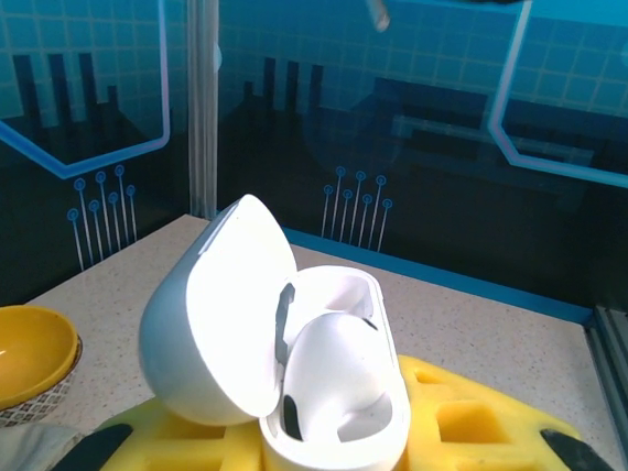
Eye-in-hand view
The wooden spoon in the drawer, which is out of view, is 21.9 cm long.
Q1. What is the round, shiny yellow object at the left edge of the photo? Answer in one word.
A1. Bowl

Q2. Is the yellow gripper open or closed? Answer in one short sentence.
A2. The gripper is closed on a white case.

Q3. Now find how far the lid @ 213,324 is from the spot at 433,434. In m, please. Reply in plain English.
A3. The distance is about 0.035 meters.

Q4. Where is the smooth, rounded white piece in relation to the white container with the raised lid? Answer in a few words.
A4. Inside the container

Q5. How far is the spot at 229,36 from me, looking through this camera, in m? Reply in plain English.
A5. It's about 0.729 meters away.

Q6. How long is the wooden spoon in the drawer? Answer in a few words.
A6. 21.9 cm

